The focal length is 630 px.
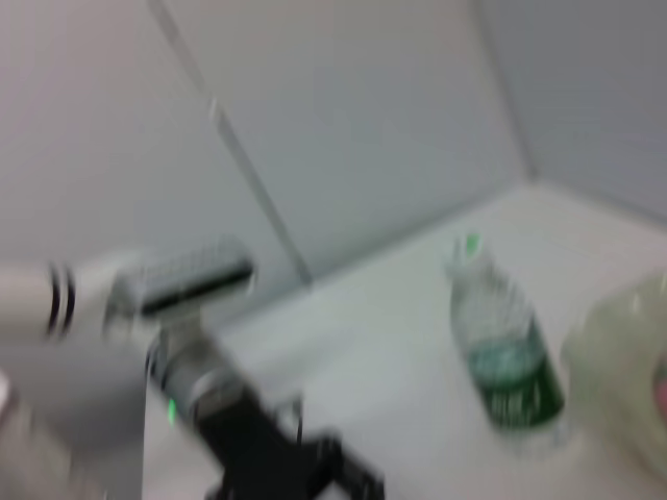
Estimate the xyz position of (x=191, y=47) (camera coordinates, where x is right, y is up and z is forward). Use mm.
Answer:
(-175, 241, 749)

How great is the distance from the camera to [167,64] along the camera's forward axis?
748 mm

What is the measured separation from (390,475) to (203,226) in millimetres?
445

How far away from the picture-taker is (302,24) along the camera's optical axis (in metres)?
0.763

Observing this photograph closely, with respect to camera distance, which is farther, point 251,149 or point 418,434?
point 251,149

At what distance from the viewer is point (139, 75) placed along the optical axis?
74.5 cm

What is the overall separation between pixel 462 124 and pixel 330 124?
0.176 m

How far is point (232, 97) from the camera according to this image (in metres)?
0.780

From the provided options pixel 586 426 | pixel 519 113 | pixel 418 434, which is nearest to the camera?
pixel 586 426

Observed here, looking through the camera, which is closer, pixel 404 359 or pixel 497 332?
pixel 497 332

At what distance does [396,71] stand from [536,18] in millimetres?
190

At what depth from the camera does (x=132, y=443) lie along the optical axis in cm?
91.8

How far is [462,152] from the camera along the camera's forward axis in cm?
85.5

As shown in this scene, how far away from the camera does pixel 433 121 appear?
832mm

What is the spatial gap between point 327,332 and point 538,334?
341 millimetres

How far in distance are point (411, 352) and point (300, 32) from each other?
406 mm

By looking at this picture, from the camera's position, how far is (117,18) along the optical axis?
0.716 m

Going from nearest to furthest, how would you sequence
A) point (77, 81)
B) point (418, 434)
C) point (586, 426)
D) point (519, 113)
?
point (586, 426) → point (418, 434) → point (77, 81) → point (519, 113)

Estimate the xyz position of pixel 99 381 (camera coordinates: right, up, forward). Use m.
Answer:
(-0.329, -0.178, 0.869)

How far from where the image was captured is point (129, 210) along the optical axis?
80.0cm

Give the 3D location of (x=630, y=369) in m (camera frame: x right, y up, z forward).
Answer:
(0.219, -0.089, 0.481)

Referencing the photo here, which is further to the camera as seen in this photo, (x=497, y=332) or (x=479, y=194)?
(x=479, y=194)

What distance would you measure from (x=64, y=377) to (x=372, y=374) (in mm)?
458
